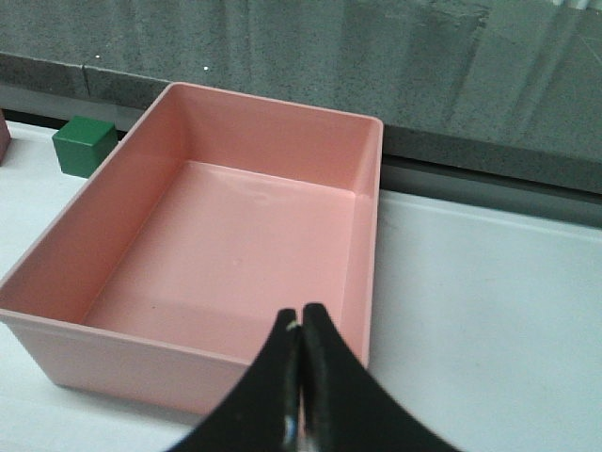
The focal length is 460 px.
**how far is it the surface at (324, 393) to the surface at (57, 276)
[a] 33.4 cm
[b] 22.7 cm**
a

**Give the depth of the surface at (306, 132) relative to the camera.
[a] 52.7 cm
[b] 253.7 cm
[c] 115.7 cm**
a

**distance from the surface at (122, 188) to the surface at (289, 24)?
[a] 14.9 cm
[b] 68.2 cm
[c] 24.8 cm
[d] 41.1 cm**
d

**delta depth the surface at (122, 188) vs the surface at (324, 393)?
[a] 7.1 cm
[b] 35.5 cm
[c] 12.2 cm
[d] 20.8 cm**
b

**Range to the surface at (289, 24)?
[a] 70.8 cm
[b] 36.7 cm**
a

